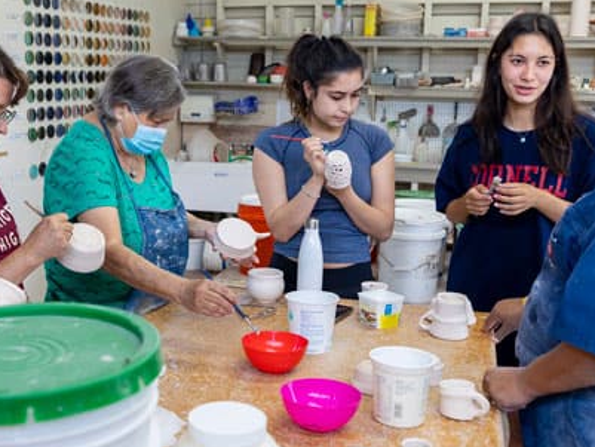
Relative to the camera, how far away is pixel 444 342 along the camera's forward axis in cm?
183

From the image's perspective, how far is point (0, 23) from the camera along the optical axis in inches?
138

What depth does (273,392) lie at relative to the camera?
4.85ft

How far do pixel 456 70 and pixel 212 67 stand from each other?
1829mm

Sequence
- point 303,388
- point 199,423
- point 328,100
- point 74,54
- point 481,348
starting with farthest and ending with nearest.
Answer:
point 74,54 > point 328,100 > point 481,348 > point 303,388 > point 199,423

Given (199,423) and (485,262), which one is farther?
(485,262)

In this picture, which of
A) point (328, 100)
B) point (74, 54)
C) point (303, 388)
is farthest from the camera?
point (74, 54)

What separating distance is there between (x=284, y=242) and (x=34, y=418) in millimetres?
1815

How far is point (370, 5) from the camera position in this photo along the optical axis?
197 inches

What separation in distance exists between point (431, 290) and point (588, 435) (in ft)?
7.10

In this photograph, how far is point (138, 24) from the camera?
486cm

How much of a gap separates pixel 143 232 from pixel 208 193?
288 cm

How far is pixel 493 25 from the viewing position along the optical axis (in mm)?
4803

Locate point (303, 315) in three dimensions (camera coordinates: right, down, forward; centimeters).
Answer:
(1, 22, 169)

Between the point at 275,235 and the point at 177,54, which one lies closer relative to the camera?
the point at 275,235

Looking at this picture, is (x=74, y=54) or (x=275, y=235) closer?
(x=275, y=235)

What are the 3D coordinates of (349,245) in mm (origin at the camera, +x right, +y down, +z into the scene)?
(171, 73, 2344)

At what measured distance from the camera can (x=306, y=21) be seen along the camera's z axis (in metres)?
5.33

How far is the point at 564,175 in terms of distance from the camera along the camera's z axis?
7.44ft

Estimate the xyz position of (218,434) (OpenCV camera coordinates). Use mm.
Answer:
(-85, 228, 770)

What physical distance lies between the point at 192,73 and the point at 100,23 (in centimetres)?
116

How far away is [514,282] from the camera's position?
2284 mm

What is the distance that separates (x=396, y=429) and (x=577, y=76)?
167 inches
